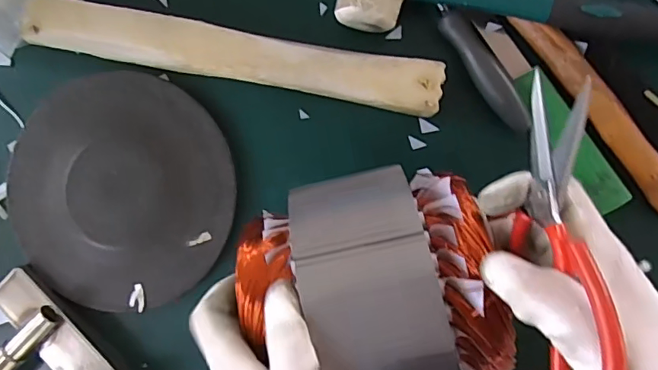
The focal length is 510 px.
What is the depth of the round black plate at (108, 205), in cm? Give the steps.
Edges: (121, 70), (121, 312)
True span ≈ 20.3 cm
Span in pixels = 312 - 70 = 242 px
Depth = focal length · true span / span in pixels = 510 · 20.3 / 242 = 42.8 cm
